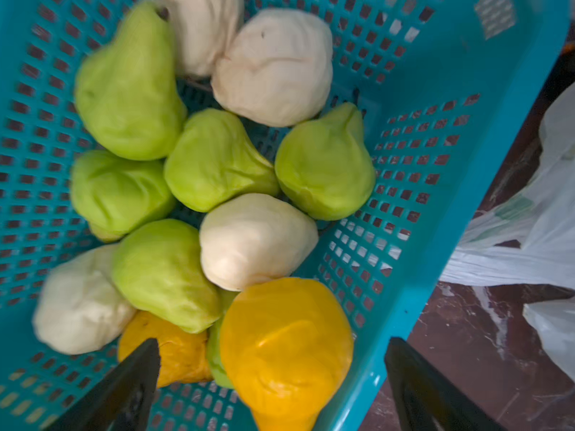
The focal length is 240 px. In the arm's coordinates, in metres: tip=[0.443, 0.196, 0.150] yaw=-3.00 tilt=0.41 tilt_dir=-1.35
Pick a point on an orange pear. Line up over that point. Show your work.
Orange pear: at (284, 336)
Where the gripper would land: (274, 334)
Gap right in the image ≈ 0.005 m
Gap up in the image ≈ -0.002 m
Image right, in the arm's axes = (cos(yaw), sin(yaw)) = (cos(-3.00), sin(-3.00)) = (-0.990, -0.141)
Image up, in the arm's axes = (-sin(yaw), cos(yaw)) = (0.141, -0.990)
Move = gap right × image right + gap up × image up = 0.005 × (-0.990, -0.141) + (-0.002) × (0.141, -0.990) = (-0.005, 0.001) m
Target = tip + move = (0.443, 0.196) + (-0.005, 0.001) = (0.438, 0.197) m
Distance to move = √((-0.005)² + 0.001²) = 0.005 m
Lined up before moving (within 0.02 m)? 0.005 < 0.02, so yes
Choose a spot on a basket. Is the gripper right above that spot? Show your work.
Basket: at (474, 187)
Where the gripper would land: (274, 334)
Gap right in the image ≈ 0.091 m
Gap up in the image ≈ 0.061 m
Image right, in the arm's axes = (cos(yaw), sin(yaw)) = (cos(-3.00), sin(-3.00)) = (-0.990, -0.141)
Image up, in the arm's axes = (-sin(yaw), cos(yaw)) = (0.141, -0.990)
Move = gap right × image right + gap up × image up = 0.091 × (-0.990, -0.141) + 0.061 × (0.141, -0.990) = (-0.081, -0.073) m
Target = tip + move = (0.443, 0.196) + (-0.081, -0.073) = (0.362, 0.123) m
Distance to move = √((-0.081)² + (-0.073)²) = 0.109 m
Lined up (within 0.02 m)? 0.109 ≥ 0.02, so no
